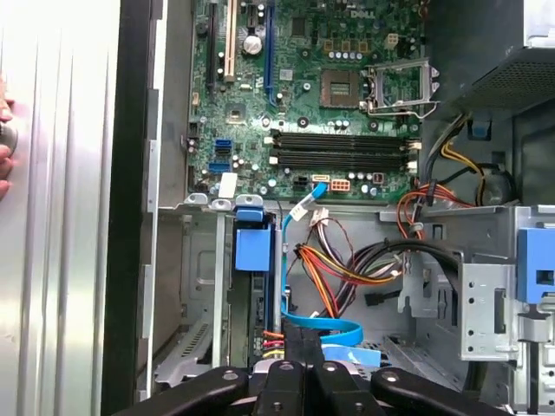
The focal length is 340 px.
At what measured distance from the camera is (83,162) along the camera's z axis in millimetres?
379

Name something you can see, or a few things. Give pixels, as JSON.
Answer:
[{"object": "flat blue ribbon cable", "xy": [324, 325]}]

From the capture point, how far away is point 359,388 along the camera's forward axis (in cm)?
10.4

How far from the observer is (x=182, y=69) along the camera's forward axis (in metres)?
0.341

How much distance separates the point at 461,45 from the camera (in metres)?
0.301

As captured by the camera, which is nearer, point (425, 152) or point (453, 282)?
point (453, 282)

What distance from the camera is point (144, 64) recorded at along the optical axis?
0.206 meters

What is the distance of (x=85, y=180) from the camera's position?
379 millimetres

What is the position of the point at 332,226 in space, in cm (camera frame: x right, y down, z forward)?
(5.9, 1.5, 36.9)

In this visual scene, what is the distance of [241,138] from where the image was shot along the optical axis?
1.192 feet

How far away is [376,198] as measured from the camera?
1.200 ft

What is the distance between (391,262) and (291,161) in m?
0.146

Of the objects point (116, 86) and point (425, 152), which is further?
point (425, 152)

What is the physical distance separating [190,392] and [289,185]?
0.908 feet

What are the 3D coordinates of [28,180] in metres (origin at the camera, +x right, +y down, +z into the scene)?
(-0.278, -0.036, 0.377)

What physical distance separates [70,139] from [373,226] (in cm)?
34.9

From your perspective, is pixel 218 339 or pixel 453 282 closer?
pixel 218 339

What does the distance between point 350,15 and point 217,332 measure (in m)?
0.348
